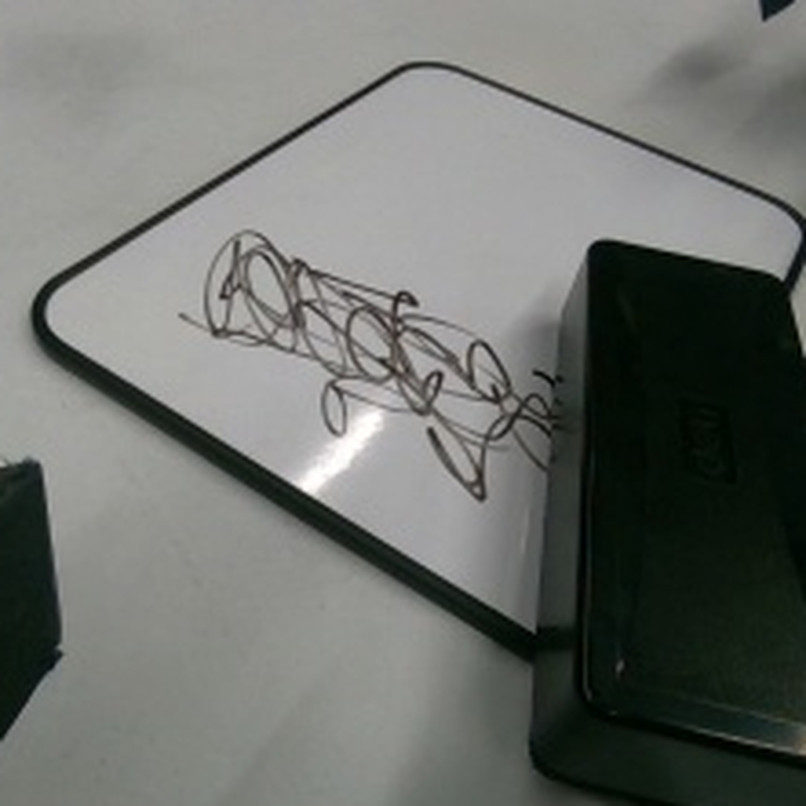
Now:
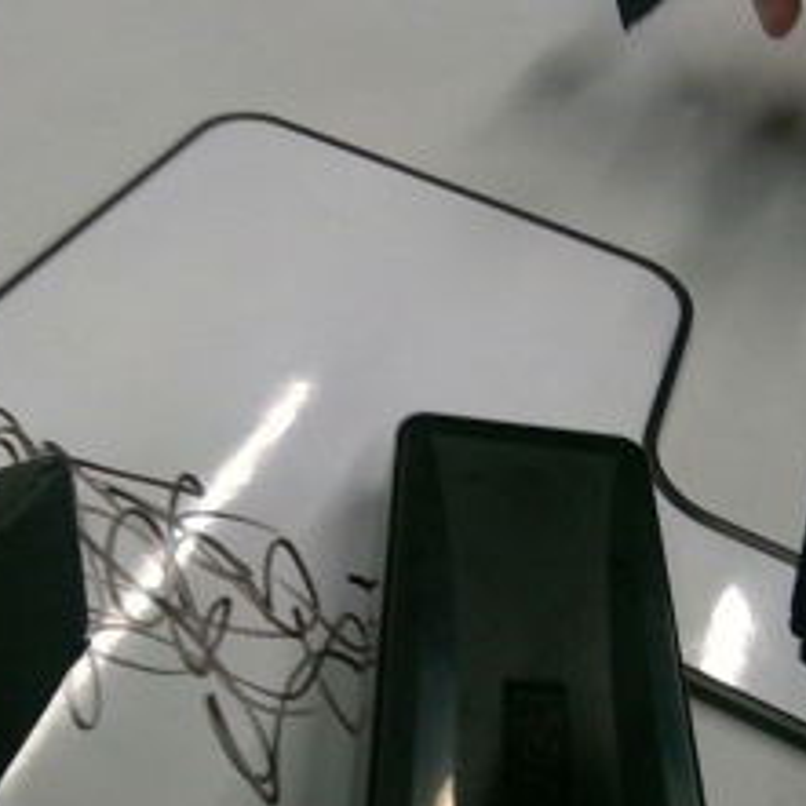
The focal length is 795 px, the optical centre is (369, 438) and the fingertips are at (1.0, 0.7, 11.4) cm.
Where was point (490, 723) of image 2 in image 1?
[670, 422]
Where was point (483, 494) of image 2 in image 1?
[657, 291]
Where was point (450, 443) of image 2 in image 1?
[630, 259]
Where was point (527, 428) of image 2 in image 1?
[691, 257]
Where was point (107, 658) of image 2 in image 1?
[349, 394]
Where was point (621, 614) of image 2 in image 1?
[769, 372]
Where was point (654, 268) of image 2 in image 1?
[782, 205]
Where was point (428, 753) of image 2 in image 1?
[622, 435]
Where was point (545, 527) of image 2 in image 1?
[707, 316]
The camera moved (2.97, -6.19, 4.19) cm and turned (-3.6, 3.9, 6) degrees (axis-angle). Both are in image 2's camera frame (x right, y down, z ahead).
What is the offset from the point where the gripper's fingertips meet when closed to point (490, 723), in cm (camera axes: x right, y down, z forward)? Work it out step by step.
In image 1: (670, 422)
Lens distortion: small
Without the rotation = (670, 422) rotated by (3.6, -3.9, -6) degrees = (605, 345)
Shift in y = 345 − 723 = -378 px
Pixels from centre = 345 − 438 = -93 px
Depth = (focal length × move down − pixels from centre × move ahead) / shift = (795 × (-6.19) − (-93) × 4.19) / (-378) = (-4921.05 − (-389.67)) / (-378) = -4531.38 / (-378) = 12.0 cm
Right of the camera = (x − centre x) × depth / focal length = (490 − 369) × 12.0 / 795 = 1.8 cm
Down from the camera = (y − centre y) × depth / focal length = (723 − 438) × 12.0 / 795 = 4.3 cm
From the fingertips = (right, down, depth) − fingertips = (1.8, 4.3, 12.0) − (1.0, 0.7, 11.4) = (0.8, 3.6, 0.6) cm
Is that point where the fingertips would close? no
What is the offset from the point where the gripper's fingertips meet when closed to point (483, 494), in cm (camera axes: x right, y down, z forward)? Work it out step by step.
In image 1: (657, 291)
Lens distortion: small
Without the rotation = (657, 291) rotated by (3.6, -3.9, -6) degrees = (582, 216)
Shift in y = 216 − 494 = -278 px
Pixels from centre = 216 − 438 = -222 px
Depth = (focal length × move down − pixels from centre × move ahead) / shift = (795 × (-6.19) − (-222) × 4.19) / (-278) = (-4921.05 − (-930.18)) / (-278) = -3990.87 / (-278) = 14.4 cm
Right of the camera = (x − centre x) × depth / focal length = (483 − 369) × 14.4 / 795 = 2.1 cm
Down from the camera = (y − centre y) × depth / focal length = (494 − 438) × 14.4 / 795 = 1.0 cm
From the fingertips = (right, down, depth) − fingertips = (2.1, 1.0, 14.4) − (1.0, 0.7, 11.4) = (1.1, 0.3, 3.0) cm
Is that point where the fingertips would close? no
